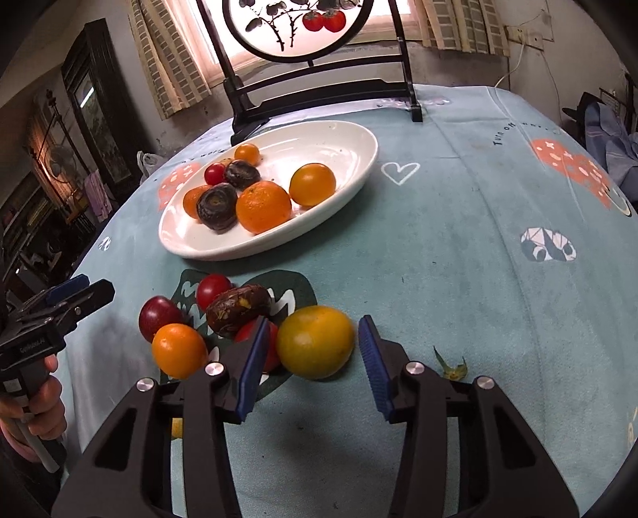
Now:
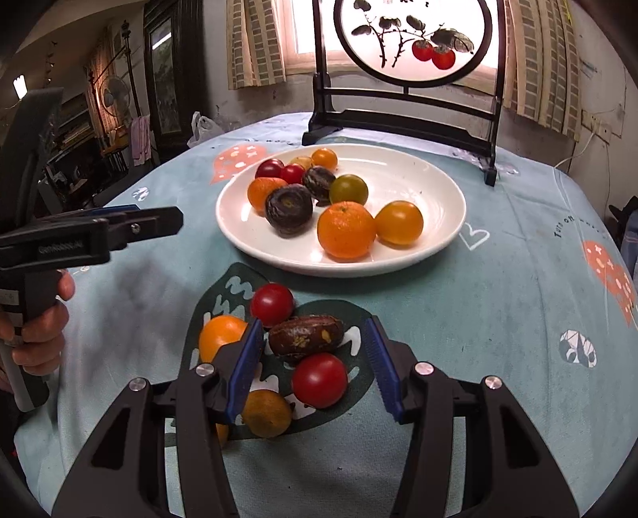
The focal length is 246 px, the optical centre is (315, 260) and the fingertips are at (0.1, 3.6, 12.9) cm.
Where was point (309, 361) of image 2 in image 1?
[240, 329]
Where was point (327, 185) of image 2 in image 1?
[247, 175]
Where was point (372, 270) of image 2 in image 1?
[291, 233]
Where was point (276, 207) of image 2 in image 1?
[205, 208]
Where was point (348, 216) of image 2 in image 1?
[255, 195]
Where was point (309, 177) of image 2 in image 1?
[229, 172]
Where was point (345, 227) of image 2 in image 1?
[255, 205]
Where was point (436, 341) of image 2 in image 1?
[373, 280]
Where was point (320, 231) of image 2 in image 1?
[239, 216]
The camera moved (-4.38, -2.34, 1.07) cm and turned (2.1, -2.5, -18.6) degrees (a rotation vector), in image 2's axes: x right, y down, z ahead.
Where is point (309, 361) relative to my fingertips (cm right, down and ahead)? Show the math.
Match in image 1: (240, 329)
Lens distortion: small
Corrected for the turn = (240, 329) rotated by (-2.1, 2.5, 18.6) degrees = (231, 312)
Shift in x = 231 - 309 = -78 px
Pixels from centre = 231 - 315 = -84 px
Depth = (focal length * move right - pixels from centre * move ahead) / shift = (246 * (-4.38) - (-84) * 1.07) / (-78) = (-1077.48 - (-89.88)) / (-78) = -987.6 / (-78) = 12.7 cm
Right of the camera ≈ -0.4 cm
Down from the camera ≈ 5.5 cm
Offset = (right, down, depth) - fingertips = (-0.4, 5.5, 12.7) - (0.1, 3.6, 12.9) = (-0.5, 1.9, -0.2) cm
Between the fingers? maybe
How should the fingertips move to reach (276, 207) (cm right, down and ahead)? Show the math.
Match in image 1: (205, 208)
Lens distortion: too large to triangulate
Estimated depth ≈ 21.0 cm
Right of the camera = (x - centre x) * depth / focal length = (276 - 315) * 21.0 / 246 = -3.3 cm
Down from the camera = (y - centre y) * depth / focal length = (207 - 260) * 21.0 / 246 = -4.5 cm
Offset = (right, down, depth) - fingertips = (-3.3, -4.5, 21.0) - (0.1, 3.6, 12.9) = (-3.4, -8.1, 8.1) cm
Between the fingers? no
